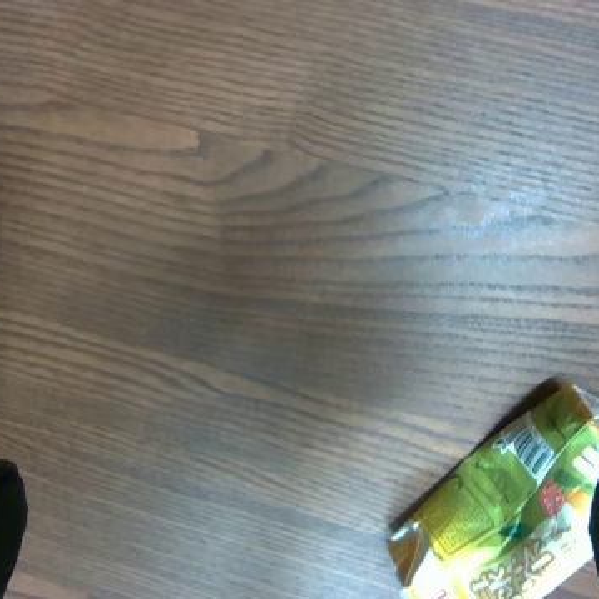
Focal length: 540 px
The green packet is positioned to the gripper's right.
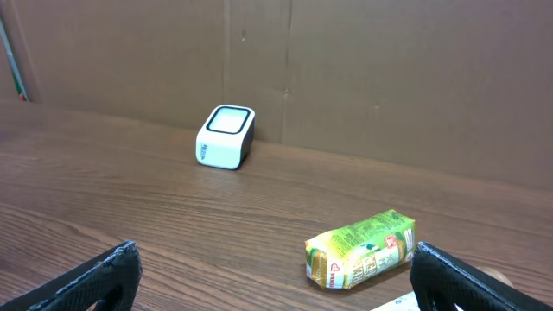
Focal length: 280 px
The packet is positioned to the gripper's right.
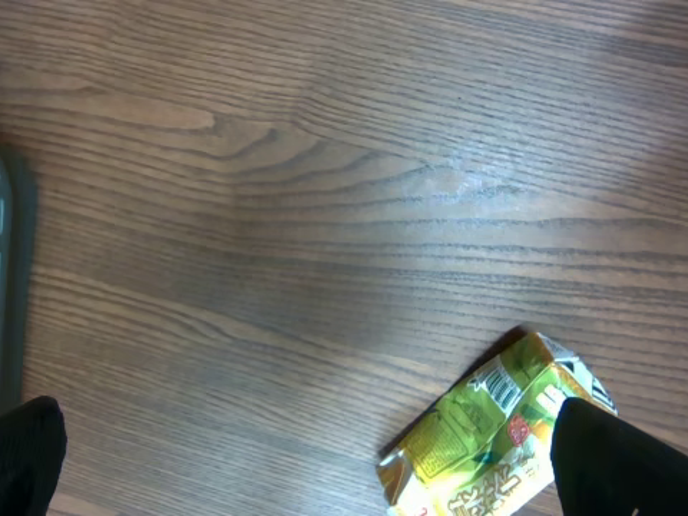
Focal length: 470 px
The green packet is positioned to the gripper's right.
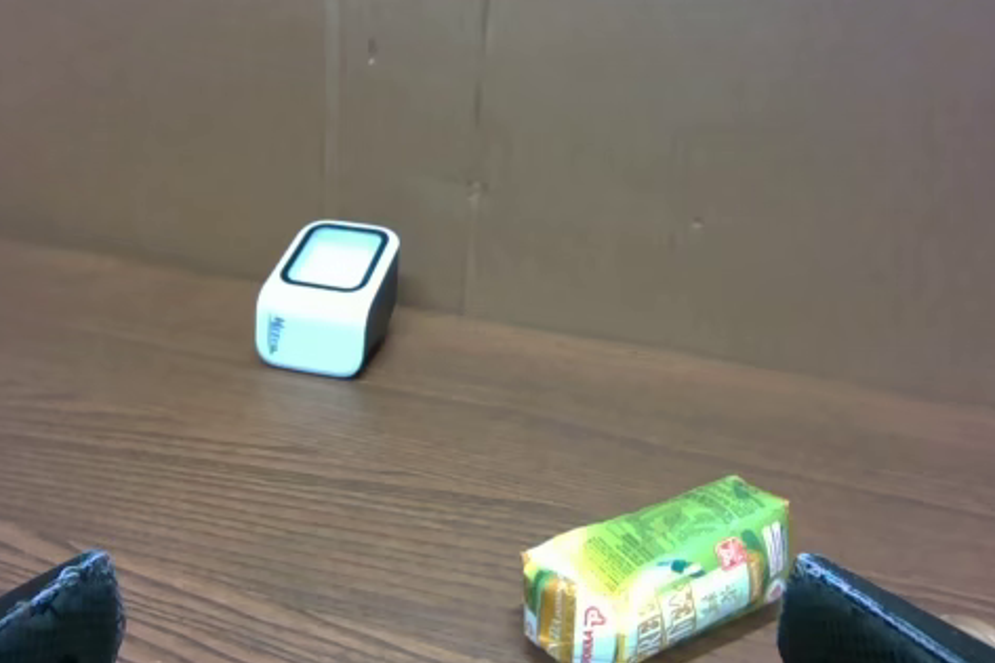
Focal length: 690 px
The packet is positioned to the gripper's right.
